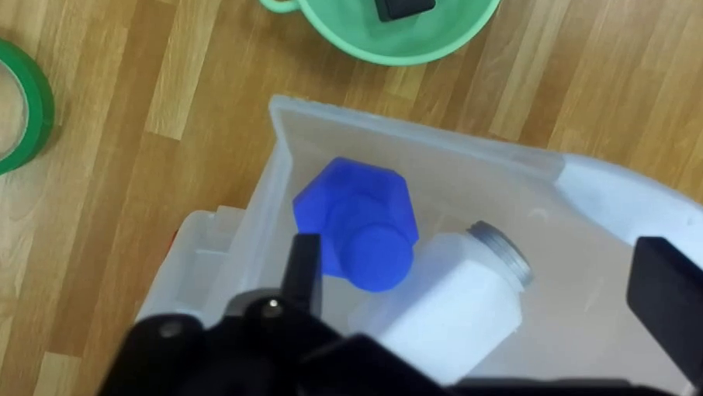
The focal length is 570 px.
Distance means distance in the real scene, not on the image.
The segment joining the spot at [47, 269] and the spot at [46, 243] has a length of 21 mm.
Measured from the camera, the spot at [665, 152] is 500 mm away.
In camera coordinates, the spot at [448, 327] has a depth of 202 mm.
